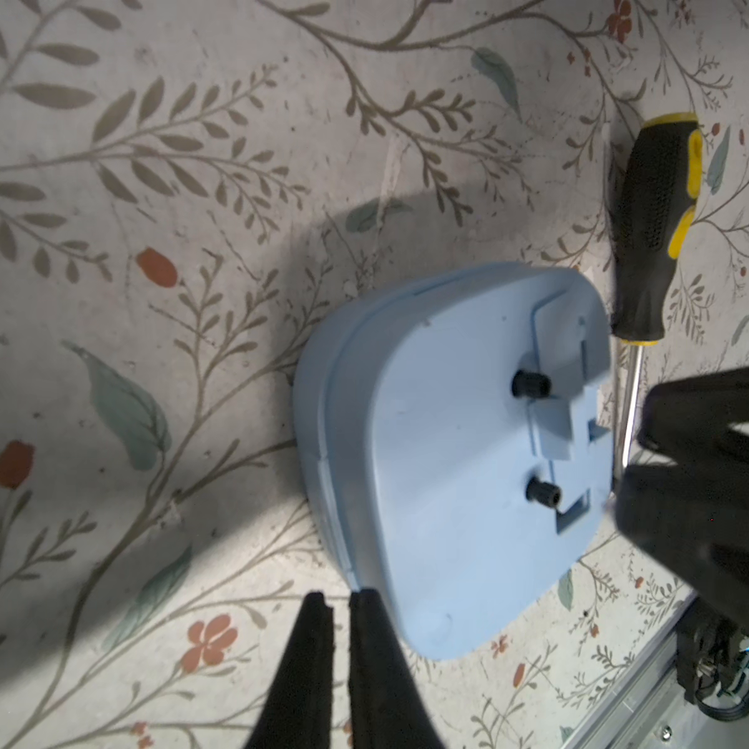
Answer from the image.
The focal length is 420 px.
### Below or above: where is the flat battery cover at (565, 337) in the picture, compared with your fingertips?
Above

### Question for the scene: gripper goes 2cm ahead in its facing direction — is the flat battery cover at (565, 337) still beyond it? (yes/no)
Yes

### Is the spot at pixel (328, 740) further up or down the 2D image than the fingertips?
Down

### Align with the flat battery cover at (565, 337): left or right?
Right

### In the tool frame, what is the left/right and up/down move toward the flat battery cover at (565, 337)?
Right by 5.7cm / up by 4.9cm

